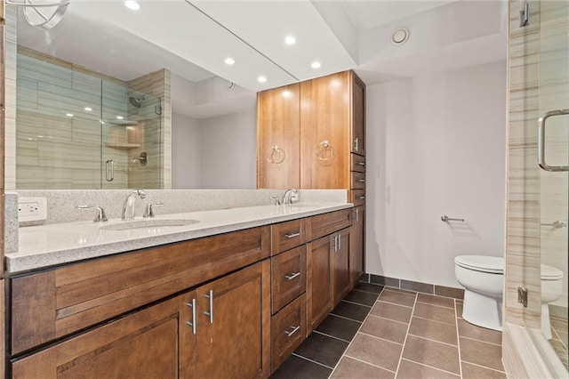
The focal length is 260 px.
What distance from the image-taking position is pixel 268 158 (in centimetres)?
240

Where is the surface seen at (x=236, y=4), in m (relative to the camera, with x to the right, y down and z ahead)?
(-0.30, -1.13, 1.60)

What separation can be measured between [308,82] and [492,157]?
1762mm

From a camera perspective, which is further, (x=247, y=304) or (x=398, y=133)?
(x=398, y=133)

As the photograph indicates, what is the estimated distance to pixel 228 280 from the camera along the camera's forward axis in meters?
1.02

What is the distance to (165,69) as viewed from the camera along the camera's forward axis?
147cm

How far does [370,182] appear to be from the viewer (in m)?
2.73

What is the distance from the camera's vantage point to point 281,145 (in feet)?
8.44

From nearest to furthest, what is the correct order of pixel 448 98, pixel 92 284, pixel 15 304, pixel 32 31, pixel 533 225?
pixel 15 304 < pixel 92 284 < pixel 32 31 < pixel 533 225 < pixel 448 98

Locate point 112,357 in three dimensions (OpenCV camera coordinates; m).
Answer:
(-0.45, 0.43, 0.68)

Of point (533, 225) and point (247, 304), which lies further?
point (533, 225)

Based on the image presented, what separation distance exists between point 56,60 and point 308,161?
76.0 inches

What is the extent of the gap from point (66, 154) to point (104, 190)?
21 centimetres

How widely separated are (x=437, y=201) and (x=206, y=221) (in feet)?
7.10

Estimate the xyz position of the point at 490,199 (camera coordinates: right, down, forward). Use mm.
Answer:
(1746, 87, 2225)

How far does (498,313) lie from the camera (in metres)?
1.83

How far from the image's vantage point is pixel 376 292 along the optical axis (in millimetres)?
2475

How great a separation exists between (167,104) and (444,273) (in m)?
2.63

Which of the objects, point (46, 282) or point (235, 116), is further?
point (235, 116)

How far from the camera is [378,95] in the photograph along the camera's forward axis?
2.69 meters

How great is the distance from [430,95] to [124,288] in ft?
9.02

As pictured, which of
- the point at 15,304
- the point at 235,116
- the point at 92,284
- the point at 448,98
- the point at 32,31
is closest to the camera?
the point at 15,304

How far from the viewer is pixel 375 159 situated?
2.70 meters
